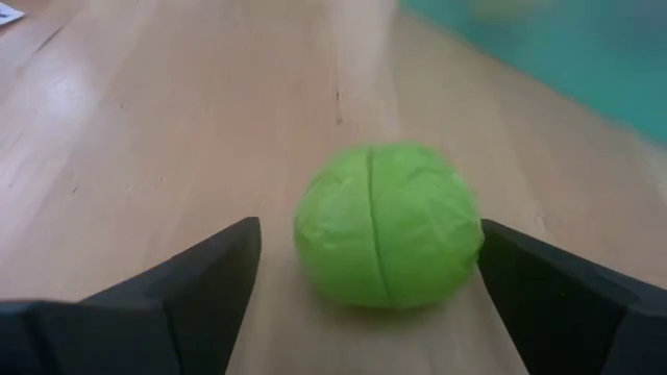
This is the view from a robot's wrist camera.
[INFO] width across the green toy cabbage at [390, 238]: 5.3 cm.
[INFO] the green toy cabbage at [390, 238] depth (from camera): 8.7 cm.
